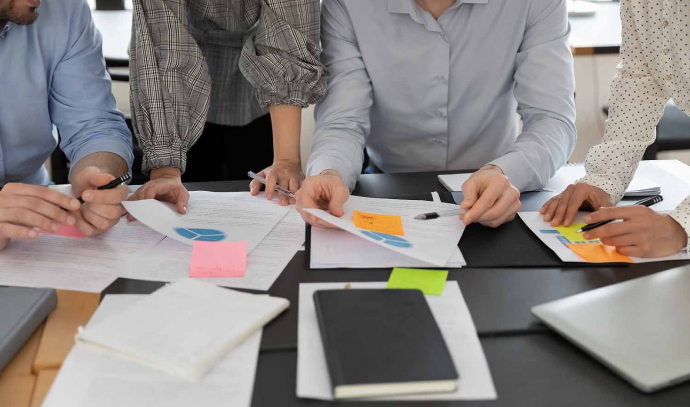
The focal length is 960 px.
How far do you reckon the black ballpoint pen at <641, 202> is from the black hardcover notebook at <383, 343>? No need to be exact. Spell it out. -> two feet
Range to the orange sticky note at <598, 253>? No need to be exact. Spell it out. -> four feet
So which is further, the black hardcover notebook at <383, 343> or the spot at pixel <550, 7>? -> the spot at pixel <550, 7>
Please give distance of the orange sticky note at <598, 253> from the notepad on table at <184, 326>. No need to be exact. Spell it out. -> two feet
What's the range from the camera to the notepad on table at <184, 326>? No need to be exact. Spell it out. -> four feet
